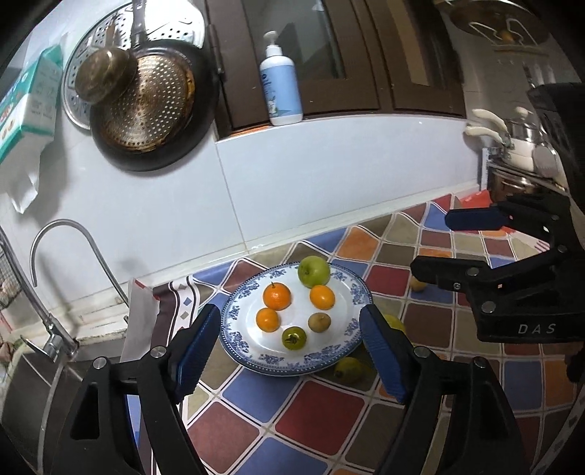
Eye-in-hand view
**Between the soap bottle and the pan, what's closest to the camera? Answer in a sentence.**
Looking at the soap bottle and the pan, the camera sits closer to the pan.

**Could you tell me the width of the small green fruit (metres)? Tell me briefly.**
The width of the small green fruit is 0.03m.

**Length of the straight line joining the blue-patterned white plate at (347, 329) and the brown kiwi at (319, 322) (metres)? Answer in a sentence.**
The 3D distance between the blue-patterned white plate and the brown kiwi comes to 0.04m.

